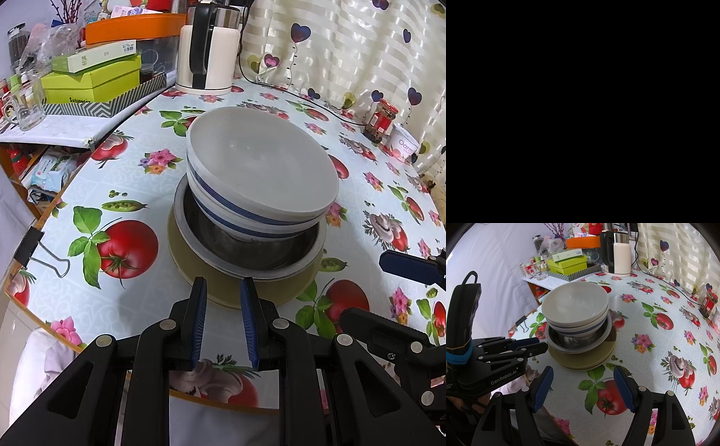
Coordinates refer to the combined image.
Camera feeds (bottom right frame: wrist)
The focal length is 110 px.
Question: How far does the camera sit from the grey-rimmed steel bowl @ <555, 341> in inches?
Answer: Around 7.4 inches.

Question: How far does the camera sit from the point at <614, 354> in inches?
Answer: Around 8.3 inches.

Question: How far does the camera sit from the point at <621, 362> in inches?
Answer: Around 7.8 inches.

Question: How far does the camera sit from the point at <613, 309> in inches?
Answer: Around 11.4 inches.

